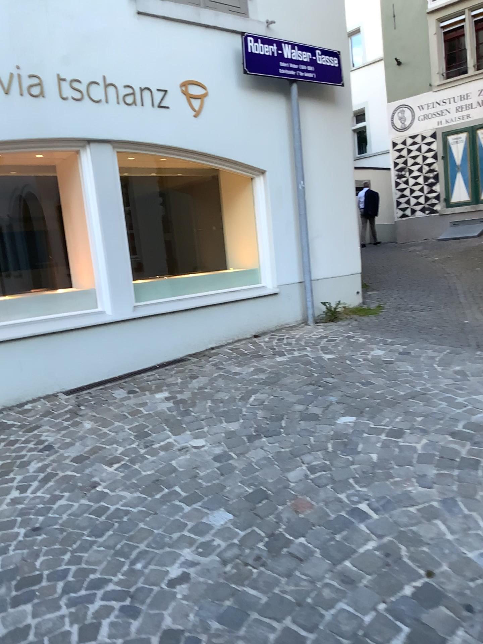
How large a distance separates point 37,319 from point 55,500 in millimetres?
1843

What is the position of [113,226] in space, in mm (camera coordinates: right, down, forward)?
(-1008, -701, 4246)

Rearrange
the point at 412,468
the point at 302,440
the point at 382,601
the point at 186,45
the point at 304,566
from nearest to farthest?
1. the point at 382,601
2. the point at 304,566
3. the point at 412,468
4. the point at 302,440
5. the point at 186,45

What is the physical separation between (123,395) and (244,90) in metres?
2.96

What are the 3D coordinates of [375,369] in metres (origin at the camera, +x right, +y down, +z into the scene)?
(0.96, 0.39, 3.81)

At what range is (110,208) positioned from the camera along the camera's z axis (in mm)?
4223

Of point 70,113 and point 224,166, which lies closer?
point 70,113

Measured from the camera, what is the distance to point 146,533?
2207mm

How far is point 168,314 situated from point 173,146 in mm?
1417

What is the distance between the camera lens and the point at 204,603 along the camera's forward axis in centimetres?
179

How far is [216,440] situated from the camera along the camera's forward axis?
117 inches

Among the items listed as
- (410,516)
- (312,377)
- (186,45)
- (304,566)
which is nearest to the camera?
(304,566)

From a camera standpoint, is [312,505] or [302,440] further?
[302,440]

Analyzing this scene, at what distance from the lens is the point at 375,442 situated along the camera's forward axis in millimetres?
2695

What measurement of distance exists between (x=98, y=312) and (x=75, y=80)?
174 cm

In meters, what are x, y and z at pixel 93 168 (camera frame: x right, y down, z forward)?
(-1.14, -1.14, 4.16)

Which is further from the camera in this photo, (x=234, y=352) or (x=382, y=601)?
(x=234, y=352)

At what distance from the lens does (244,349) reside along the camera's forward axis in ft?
15.3

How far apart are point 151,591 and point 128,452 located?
1.12 meters

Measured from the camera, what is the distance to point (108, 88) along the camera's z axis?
4.13m

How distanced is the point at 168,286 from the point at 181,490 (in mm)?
2561

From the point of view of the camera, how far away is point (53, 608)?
182cm

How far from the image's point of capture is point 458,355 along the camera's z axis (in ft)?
13.2
